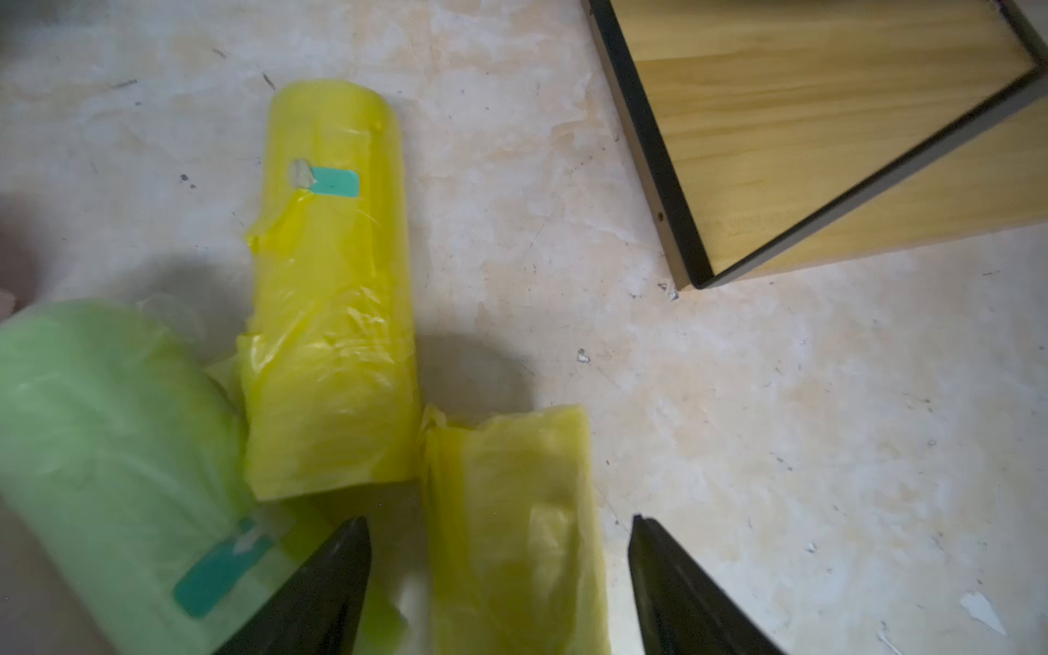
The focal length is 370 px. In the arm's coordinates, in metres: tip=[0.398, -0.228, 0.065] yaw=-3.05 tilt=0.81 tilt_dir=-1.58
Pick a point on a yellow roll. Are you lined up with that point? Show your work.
Yellow roll: pixel (325, 349)
Spot straight below the gripper: (506, 537)
Error right in the image ≈ -0.053 m
Error up in the image ≈ 0.047 m
Image right, in the arm's axes = (cos(yaw), sin(yaw)) = (cos(-3.05), sin(-3.05)) = (-0.996, -0.091)
Image up, in the arm's axes = (-sin(yaw), cos(yaw)) = (0.091, -0.996)
Move = error right · image right + error up · image up = -0.053 · (-0.996, -0.091) + 0.047 · (0.091, -0.996) = (0.057, -0.042) m
Target = tip + move = (0.398, -0.228) + (0.057, -0.042) = (0.455, -0.270) m
Length of the move = √(0.057² + (-0.042)²) = 0.071 m
Lined up (within 0.02 m)? 0.071 ≥ 0.02, so no
